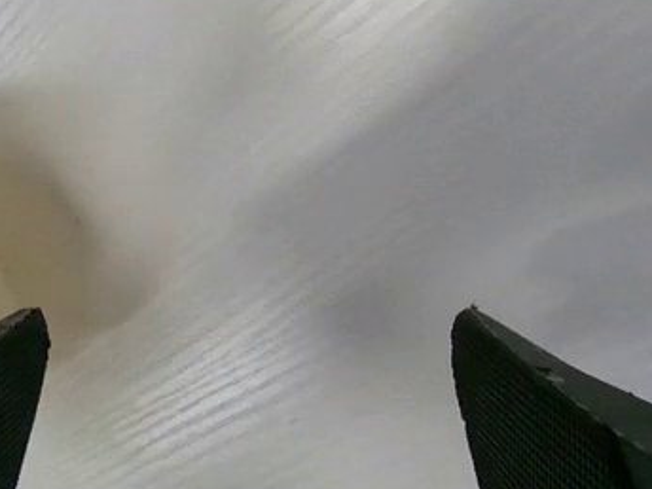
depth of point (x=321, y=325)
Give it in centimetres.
about 20.3cm
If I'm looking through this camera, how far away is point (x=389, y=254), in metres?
about 0.186m
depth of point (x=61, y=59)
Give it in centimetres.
about 19.9cm
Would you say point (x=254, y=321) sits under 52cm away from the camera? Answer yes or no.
yes
